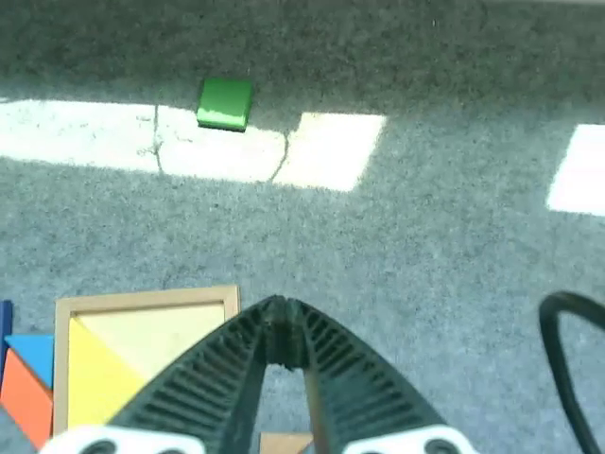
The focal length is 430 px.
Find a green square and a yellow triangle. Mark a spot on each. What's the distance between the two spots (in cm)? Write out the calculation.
Green square: at (225, 99), depth ≈ 31.2 cm
Yellow triangle: at (101, 383), depth ≈ 27.3 cm
Gap in the image plane ≈ 20.5 cm
Depth gap = 31.2 - 27.3 = 3.9 cm
Distance = √(gap in the image plane² + depth gap²) = √(20.5² + 3.9²) = 20.9 cm
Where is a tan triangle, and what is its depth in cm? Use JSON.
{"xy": [147, 338], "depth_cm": 28.4}
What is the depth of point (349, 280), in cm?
29.2
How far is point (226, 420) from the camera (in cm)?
8.0
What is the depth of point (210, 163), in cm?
31.1
